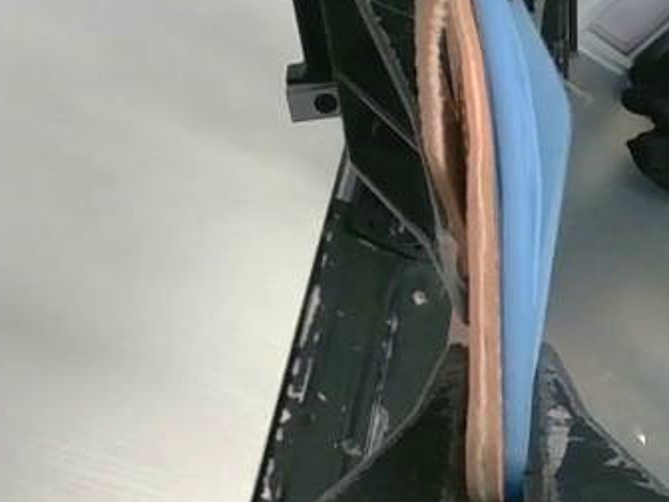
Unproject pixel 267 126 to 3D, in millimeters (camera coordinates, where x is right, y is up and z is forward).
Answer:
(-45, 90, 643)

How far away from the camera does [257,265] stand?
0.587 m

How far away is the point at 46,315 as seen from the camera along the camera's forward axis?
0.512 meters

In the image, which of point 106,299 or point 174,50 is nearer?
point 106,299

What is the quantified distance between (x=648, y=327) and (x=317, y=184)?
0.328m

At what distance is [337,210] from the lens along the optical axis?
2.091ft

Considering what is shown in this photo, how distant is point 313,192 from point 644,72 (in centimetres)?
45.3

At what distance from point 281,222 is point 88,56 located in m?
0.162

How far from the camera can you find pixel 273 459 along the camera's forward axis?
20.91 inches

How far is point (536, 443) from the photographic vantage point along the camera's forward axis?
94mm

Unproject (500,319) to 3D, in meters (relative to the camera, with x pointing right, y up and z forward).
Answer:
(0.019, -0.008, 0.098)

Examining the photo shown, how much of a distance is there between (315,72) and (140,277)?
0.345 meters

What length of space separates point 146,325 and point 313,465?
129mm

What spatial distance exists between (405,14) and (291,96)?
62mm

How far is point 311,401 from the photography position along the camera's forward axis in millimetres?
558

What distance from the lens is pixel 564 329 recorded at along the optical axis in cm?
68.9

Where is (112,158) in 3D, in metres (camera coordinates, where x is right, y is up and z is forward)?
(-0.133, 0.058, 0.574)

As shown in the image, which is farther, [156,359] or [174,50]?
[174,50]

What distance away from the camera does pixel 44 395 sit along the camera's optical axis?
492 millimetres

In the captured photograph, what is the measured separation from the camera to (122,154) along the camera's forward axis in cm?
57.9
